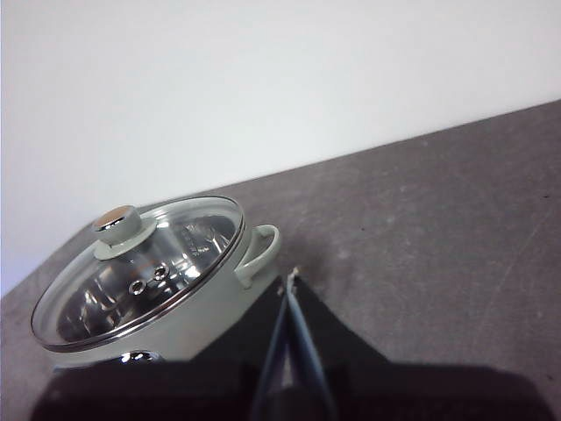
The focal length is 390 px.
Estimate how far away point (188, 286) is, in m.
0.340
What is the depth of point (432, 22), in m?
0.660
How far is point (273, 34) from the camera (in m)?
0.728
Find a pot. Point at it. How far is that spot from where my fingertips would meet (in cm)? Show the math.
Where the fingertips would meet: at (287, 285), depth ≈ 13.4 cm
Pot: at (92, 309), depth ≈ 47.9 cm
Forward = object depth − fingertip depth = 47.9 − 13.4 = 34.5 cm
Right of the fingertips ≈ -23.5 cm
Down from the fingertips ≈ 9.5 cm
Straight-line distance = √(forward² + right² + down²) = √(34.5² + (-23.5)² + 9.5²) = 42.8 cm
